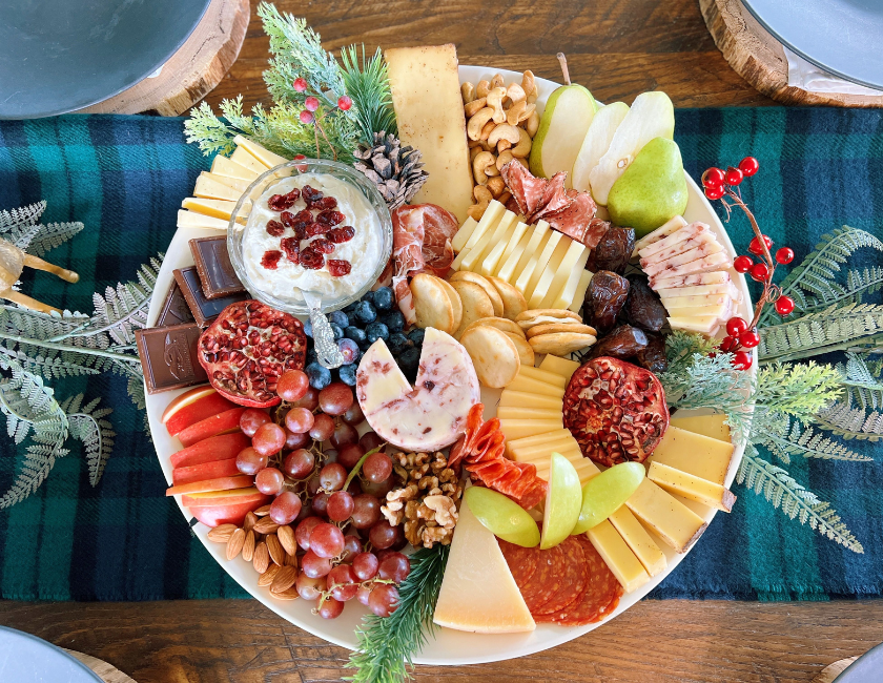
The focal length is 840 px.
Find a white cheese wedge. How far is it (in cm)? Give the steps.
Position in the image: (479, 584)
Edge pixels: (460, 504), (493, 633)
Apparent size = √((493 - 460)² + (633 - 504)²) = 133 px
True size ≈ 8.6 cm
Depth = focal length · true size / apparent size = 840 · 8.6 / 133 = 54.3 cm
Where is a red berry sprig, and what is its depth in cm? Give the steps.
Position in the image: (746, 264)
Edge pixels: (740, 161), (751, 365)
Apparent size = √((751 - 740)² + (365 - 161)²) = 204 px
True size ≈ 14.3 cm
Depth = focal length · true size / apparent size = 840 · 14.3 / 204 = 58.9 cm
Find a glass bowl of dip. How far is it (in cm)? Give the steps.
Position in the image: (296, 274)
Edge pixels: (231, 260), (389, 215)
Apparent size = √((389 - 231)² + (260 - 215)²) = 164 px
True size ≈ 11.9 cm
Depth = focal length · true size / apparent size = 840 · 11.9 / 164 = 61.0 cm
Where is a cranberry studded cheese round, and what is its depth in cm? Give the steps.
Position in the image: (421, 400)
Edge pixels: (361, 406), (477, 380)
Apparent size = √((477 - 361)² + (406 - 380)²) = 119 px
True size ≈ 8.2 cm
Depth = focal length · true size / apparent size = 840 · 8.2 / 119 = 57.9 cm
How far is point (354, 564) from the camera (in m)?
0.556
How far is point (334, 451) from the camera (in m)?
0.611
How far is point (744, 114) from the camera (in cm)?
71.1
